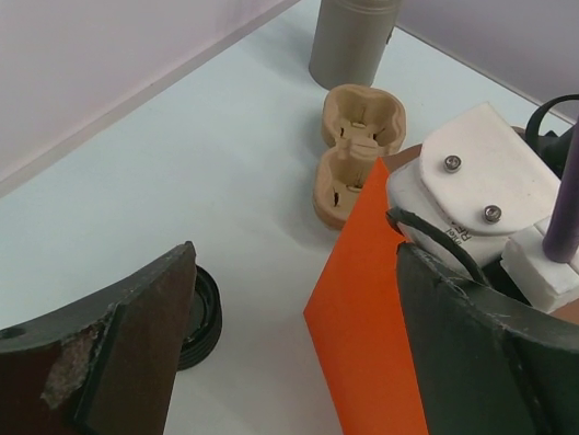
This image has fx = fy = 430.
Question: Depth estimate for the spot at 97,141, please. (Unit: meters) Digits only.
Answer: 0.544

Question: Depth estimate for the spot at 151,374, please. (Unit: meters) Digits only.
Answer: 0.109

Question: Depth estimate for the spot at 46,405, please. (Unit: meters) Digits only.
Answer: 0.065

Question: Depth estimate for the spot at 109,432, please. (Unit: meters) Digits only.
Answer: 0.087

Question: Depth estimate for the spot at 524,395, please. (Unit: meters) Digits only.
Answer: 0.067

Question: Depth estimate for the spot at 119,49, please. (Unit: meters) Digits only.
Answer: 0.532

